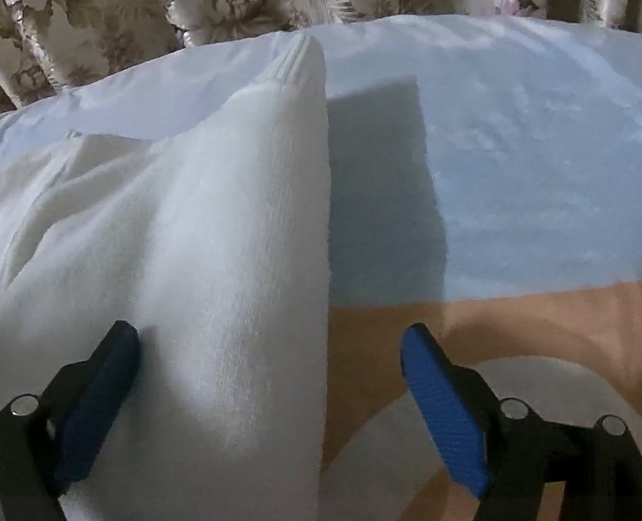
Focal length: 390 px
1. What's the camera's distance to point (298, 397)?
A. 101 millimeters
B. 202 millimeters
A. 101 millimeters
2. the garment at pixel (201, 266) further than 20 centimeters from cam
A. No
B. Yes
A. No
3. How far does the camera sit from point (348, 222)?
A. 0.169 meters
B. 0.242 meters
A. 0.169 meters
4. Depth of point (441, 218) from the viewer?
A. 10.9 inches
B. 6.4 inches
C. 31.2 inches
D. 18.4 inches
B. 6.4 inches
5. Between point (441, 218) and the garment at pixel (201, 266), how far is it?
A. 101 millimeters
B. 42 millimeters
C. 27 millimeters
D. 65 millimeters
A. 101 millimeters
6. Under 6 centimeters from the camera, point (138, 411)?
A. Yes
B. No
B. No
